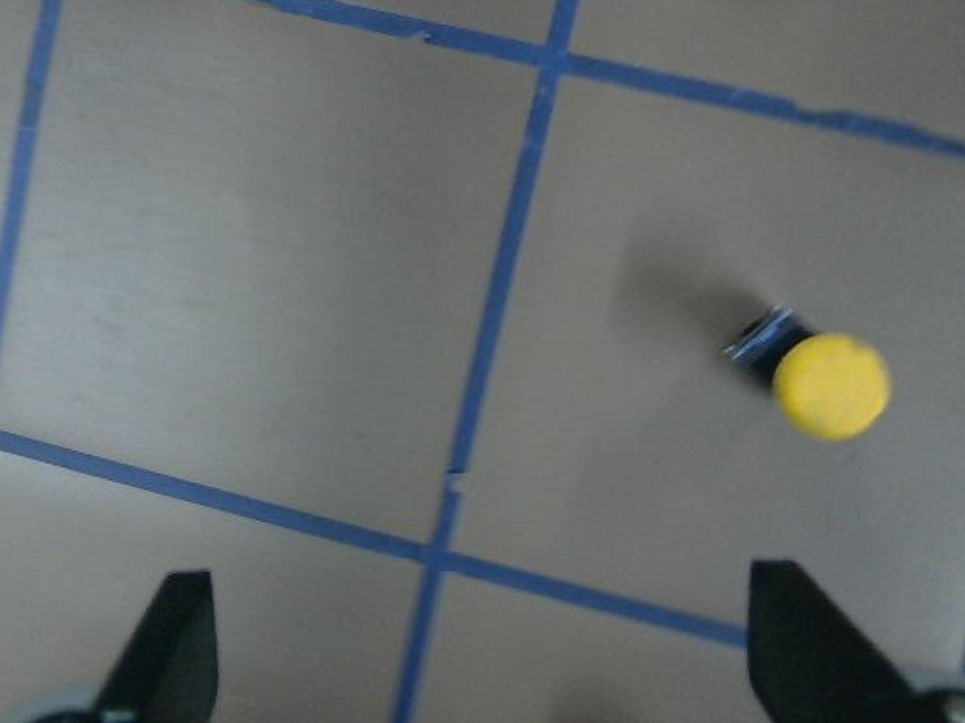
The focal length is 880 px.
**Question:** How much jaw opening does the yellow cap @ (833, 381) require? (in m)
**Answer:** Probably around 0.038 metres.

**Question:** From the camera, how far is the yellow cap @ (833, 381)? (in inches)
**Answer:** I'd estimate 12.5 inches.

